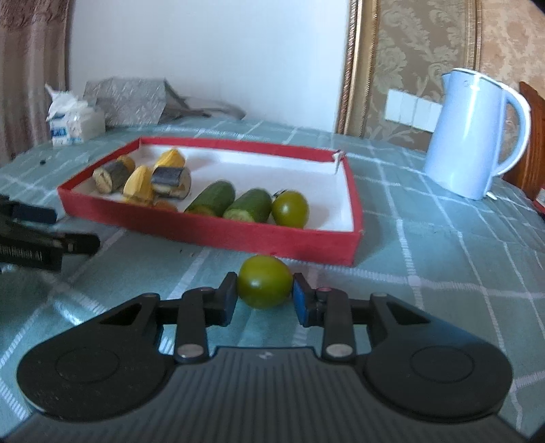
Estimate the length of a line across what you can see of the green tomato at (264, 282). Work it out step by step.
True span: about 3.0 cm
Edge pixels: (261, 309), (268, 255)
Apparent span = sqrt((268 - 261)^2 + (309 - 255)^2) = 54 px
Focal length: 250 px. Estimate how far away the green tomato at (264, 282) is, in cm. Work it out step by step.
Depth = focal length * true span / apparent span = 250 * 3.0 / 54 = 13.9 cm
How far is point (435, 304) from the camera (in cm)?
16.5
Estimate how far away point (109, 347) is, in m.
0.050
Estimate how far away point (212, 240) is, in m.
0.206
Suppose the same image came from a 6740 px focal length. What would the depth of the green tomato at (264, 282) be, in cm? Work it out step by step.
Depth = focal length * true span / apparent span = 6740 * 3.0 / 54 = 374.4 cm
